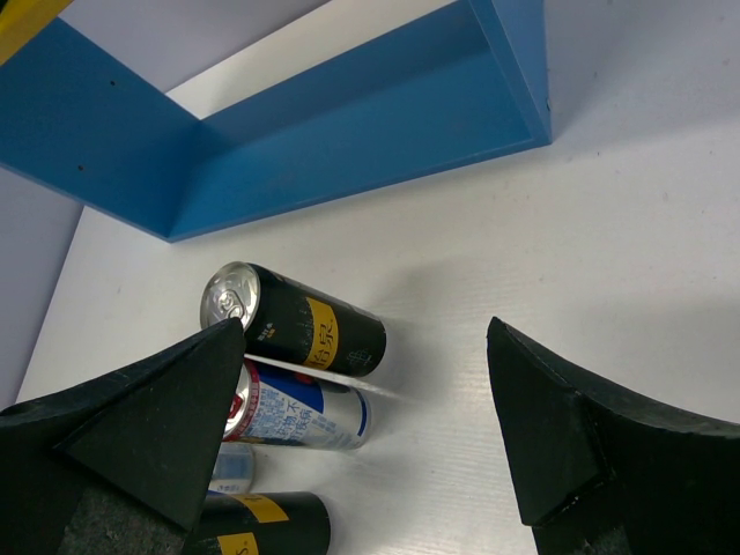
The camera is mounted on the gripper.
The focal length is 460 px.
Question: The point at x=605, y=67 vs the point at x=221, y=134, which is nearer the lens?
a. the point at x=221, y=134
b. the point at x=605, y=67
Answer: b

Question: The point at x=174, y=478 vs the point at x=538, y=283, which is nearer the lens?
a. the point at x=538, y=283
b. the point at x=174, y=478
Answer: b

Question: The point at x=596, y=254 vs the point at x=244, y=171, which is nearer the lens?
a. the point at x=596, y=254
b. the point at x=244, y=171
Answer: a

